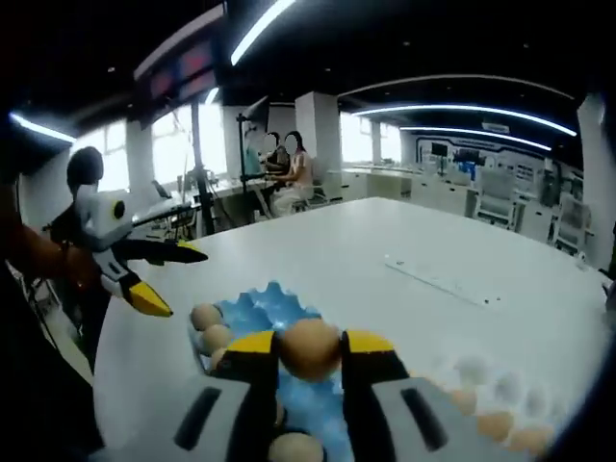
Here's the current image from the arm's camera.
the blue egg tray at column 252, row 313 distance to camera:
9.4 in
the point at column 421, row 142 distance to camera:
228.7 in
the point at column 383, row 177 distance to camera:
121.9 in
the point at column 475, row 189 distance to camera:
66.6 in
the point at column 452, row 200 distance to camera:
75.3 in
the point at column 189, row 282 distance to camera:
13.8 in
